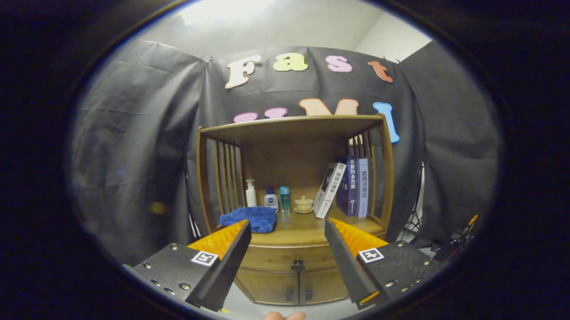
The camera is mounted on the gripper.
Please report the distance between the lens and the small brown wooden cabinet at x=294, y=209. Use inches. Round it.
About 24 inches from the camera.
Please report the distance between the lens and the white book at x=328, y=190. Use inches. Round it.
About 20 inches from the camera.
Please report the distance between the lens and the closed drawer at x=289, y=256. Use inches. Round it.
About 14 inches from the camera.
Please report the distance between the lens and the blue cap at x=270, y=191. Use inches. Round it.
About 25 inches from the camera.
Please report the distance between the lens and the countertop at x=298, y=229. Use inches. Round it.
About 18 inches from the camera.
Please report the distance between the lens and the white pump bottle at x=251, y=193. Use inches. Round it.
About 25 inches from the camera.
